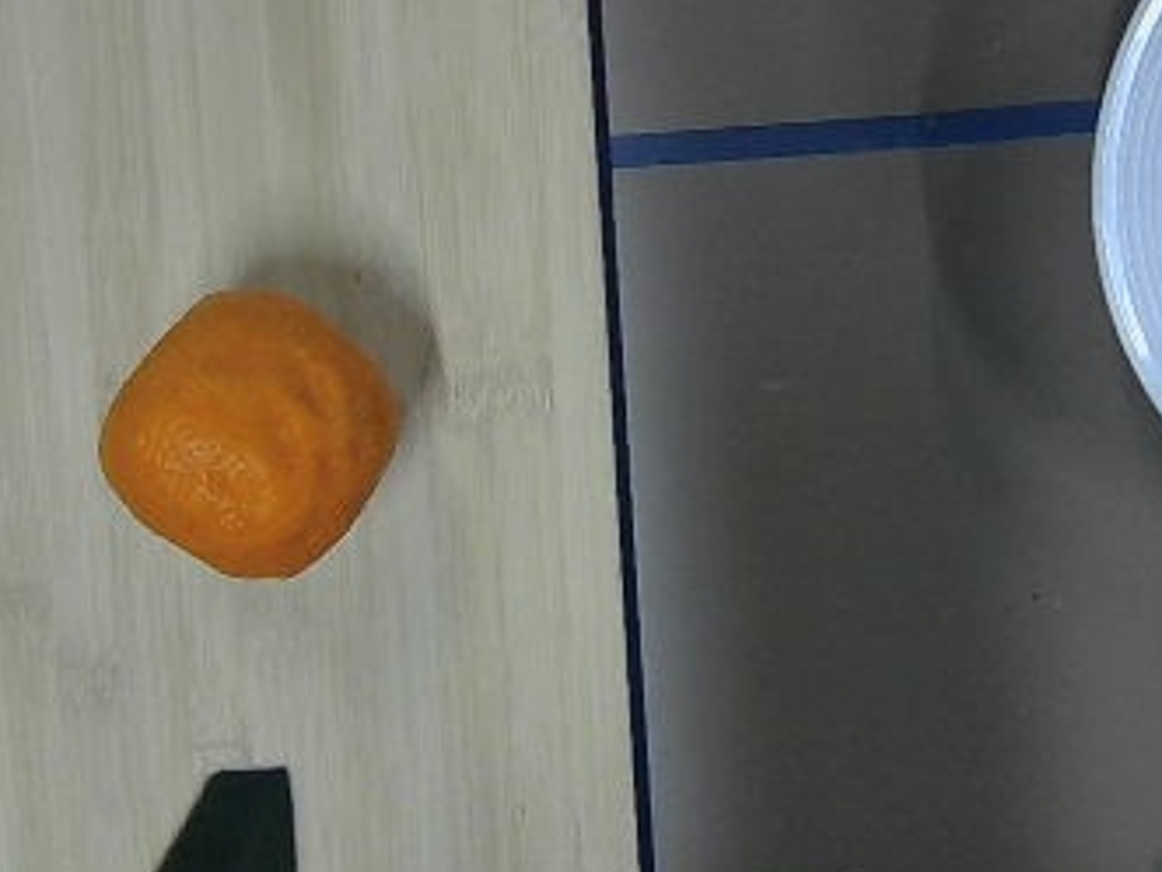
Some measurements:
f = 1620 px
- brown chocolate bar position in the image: Not visible.
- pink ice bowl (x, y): Not in view.
